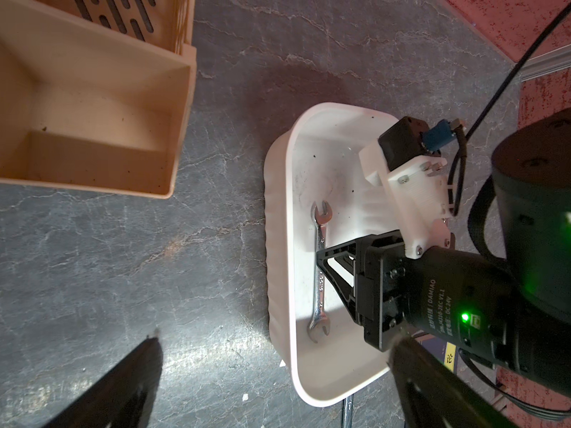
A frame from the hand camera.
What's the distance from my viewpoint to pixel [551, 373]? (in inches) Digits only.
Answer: 4.5
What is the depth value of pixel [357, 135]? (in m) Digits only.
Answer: 0.268
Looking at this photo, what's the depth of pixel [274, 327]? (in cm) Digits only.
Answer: 23.1
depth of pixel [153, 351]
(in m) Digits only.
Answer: 0.089
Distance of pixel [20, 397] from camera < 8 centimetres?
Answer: No.
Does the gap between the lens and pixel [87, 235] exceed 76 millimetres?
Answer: Yes.
